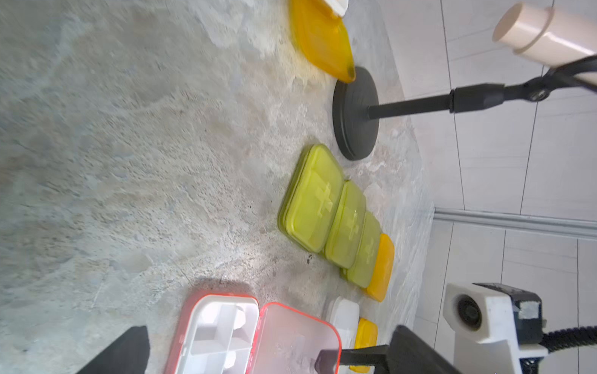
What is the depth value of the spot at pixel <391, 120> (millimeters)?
470
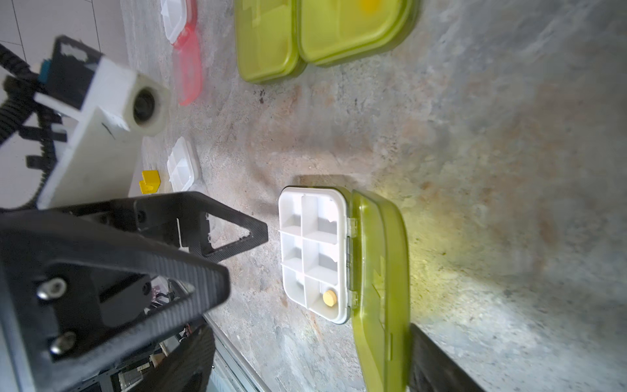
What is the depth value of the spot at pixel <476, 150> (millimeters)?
105
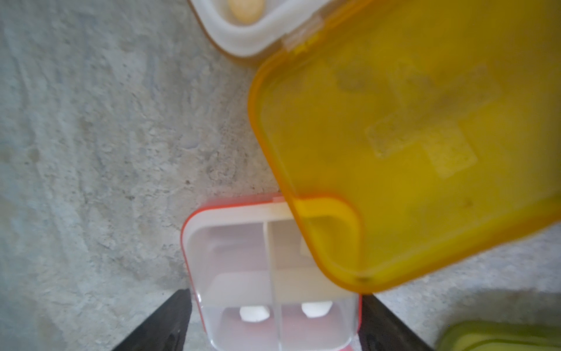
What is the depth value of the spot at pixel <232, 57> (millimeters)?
66
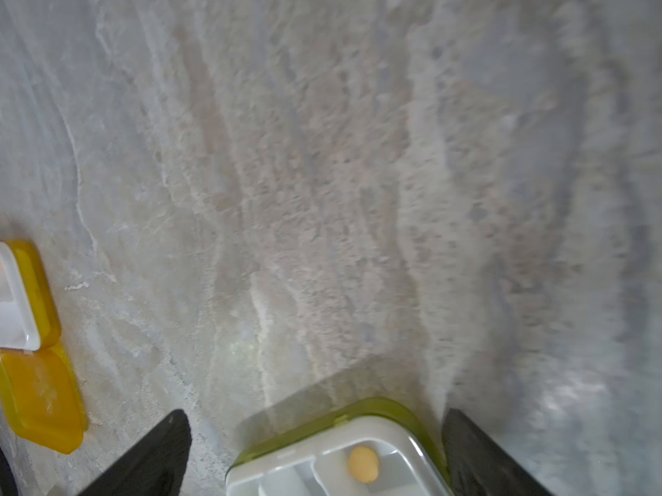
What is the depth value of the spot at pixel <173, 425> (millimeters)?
77
